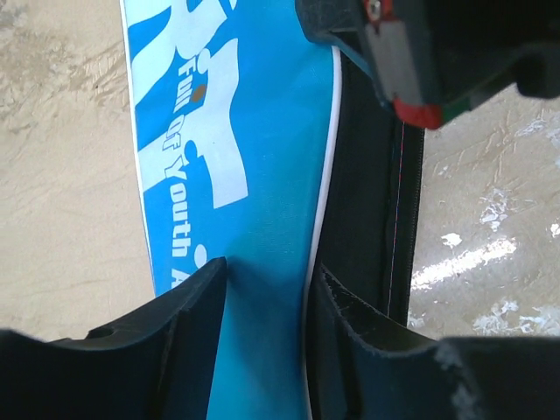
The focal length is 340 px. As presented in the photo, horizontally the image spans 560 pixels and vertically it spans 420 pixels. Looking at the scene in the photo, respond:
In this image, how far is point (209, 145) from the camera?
16.4cm

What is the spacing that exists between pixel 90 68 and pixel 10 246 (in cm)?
16.0

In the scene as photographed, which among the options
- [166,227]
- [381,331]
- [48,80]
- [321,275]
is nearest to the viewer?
[381,331]

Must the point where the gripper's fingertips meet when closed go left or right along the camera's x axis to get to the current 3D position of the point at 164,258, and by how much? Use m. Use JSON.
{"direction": "left", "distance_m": 0.057}

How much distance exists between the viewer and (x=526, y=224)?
203mm

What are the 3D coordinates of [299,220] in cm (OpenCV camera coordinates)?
(0.5, 0.3, 13.0)

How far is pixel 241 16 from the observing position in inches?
6.34

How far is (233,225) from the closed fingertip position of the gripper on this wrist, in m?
0.024

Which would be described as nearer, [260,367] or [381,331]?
[381,331]

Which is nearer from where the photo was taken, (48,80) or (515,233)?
(515,233)

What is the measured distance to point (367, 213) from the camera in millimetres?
192

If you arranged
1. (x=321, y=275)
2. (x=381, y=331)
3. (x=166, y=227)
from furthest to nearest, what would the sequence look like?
(x=166, y=227)
(x=321, y=275)
(x=381, y=331)

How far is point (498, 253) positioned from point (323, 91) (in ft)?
0.510

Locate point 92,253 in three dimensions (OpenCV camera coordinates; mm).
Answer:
(-151, 31, 264)

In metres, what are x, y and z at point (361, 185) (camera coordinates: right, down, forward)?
(0.042, -0.015, 0.188)

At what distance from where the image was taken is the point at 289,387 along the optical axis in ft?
0.411

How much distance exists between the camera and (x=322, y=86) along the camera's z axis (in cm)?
13.0

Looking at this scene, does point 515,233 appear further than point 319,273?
Yes

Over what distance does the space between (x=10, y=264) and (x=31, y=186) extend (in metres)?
0.067

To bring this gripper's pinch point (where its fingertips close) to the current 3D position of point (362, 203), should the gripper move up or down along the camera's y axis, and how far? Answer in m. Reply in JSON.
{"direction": "up", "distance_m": 0.030}

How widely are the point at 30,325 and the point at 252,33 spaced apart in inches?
11.24

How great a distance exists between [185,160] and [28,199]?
0.189 m

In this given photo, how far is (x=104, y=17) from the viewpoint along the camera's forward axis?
263mm

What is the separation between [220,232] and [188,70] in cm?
9.6

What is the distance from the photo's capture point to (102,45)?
26.3cm

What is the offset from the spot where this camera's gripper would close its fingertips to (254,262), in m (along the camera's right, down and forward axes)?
(-0.005, -0.004, -0.008)

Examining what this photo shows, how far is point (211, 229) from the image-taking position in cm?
16.0
